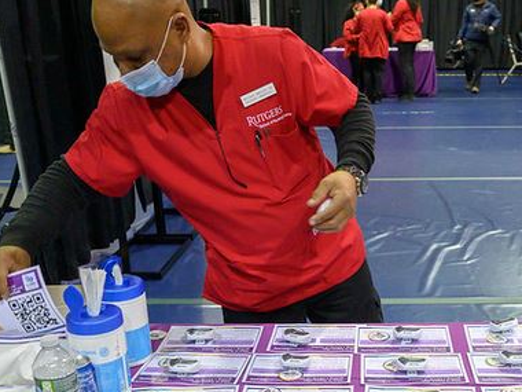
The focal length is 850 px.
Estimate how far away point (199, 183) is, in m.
1.804
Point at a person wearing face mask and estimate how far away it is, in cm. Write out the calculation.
Pixel: (217, 154)
Edges: (91, 14), (379, 300)
Apparent span = √((379 − 91)² + (300 − 14)²) = 406 px
Actual span ≈ 86.1 cm
Distance = focal length × actual span ÷ apparent span = 850 × 86.1 ÷ 406 = 180.3 cm
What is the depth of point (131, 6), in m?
1.552
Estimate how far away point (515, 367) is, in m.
1.650
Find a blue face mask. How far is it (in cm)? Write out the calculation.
Pixel: (154, 74)
Edges: (136, 92), (186, 43)
Apparent span = √((186 − 136)² + (92 − 43)²) = 70 px
Actual span ≈ 13.7 cm
Distance = focal length × actual span ÷ apparent span = 850 × 13.7 ÷ 70 = 166.4 cm
